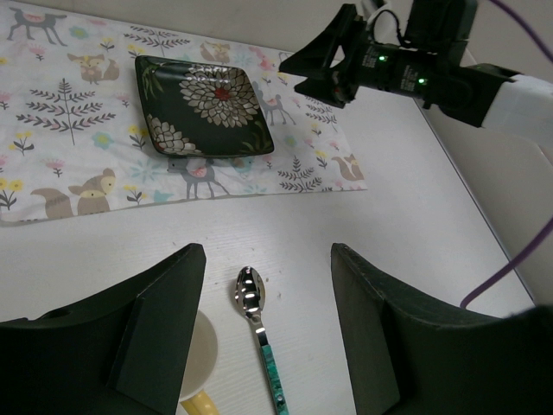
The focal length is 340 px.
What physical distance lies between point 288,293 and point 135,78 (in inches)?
15.84

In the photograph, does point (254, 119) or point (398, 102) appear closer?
point (254, 119)

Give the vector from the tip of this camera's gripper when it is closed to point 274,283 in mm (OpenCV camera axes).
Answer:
(0, 80, 311)

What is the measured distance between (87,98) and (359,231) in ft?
1.51

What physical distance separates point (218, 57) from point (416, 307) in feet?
2.14

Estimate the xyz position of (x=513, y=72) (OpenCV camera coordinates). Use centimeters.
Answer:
(26.3, -15.7, 37.4)

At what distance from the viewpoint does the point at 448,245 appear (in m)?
0.66

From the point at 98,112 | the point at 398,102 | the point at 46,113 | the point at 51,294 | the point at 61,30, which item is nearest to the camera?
the point at 51,294

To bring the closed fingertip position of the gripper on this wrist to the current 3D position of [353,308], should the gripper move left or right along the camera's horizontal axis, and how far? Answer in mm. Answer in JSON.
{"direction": "right", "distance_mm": 30}

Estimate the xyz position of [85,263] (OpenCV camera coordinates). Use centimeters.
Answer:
(-21.6, 5.7, 37.4)

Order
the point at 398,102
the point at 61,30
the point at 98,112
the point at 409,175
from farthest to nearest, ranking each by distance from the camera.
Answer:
the point at 398,102 → the point at 409,175 → the point at 61,30 → the point at 98,112

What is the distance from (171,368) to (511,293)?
758mm

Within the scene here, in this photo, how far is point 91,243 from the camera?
1.267ft

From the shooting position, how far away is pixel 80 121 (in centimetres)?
45.1

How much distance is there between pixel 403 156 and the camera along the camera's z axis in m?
0.74

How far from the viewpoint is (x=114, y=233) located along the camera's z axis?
40.2 cm

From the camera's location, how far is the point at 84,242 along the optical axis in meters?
0.38

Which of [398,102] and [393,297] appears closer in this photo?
[393,297]

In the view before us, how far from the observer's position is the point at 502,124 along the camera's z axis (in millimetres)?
368

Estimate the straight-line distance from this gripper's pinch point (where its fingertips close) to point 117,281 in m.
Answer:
0.30

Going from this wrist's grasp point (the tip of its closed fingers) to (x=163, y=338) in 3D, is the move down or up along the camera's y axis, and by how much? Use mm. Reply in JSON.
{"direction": "down", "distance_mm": 21}

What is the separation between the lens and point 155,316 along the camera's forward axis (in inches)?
3.74

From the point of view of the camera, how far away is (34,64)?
46.2cm

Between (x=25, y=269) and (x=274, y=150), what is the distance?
0.38m

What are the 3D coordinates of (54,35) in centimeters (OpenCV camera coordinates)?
(-33.4, -26.5, 49.9)

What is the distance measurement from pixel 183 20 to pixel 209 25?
0.160 ft
